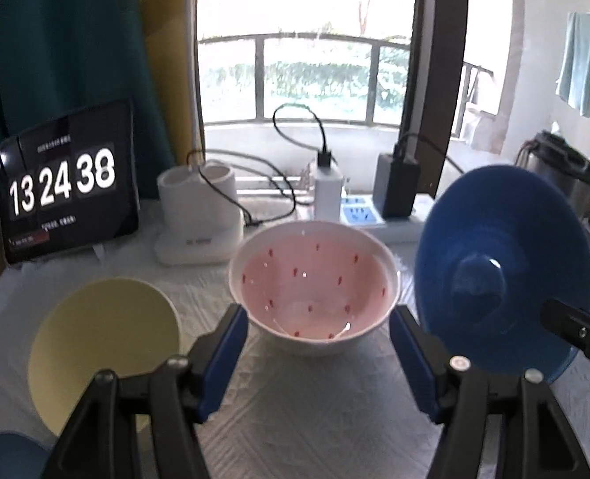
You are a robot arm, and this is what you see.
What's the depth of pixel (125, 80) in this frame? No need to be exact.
Roughly 23 cm.
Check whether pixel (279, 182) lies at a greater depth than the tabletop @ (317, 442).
yes
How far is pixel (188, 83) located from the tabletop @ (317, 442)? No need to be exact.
It comes to 36 cm.
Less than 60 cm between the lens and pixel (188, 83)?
yes
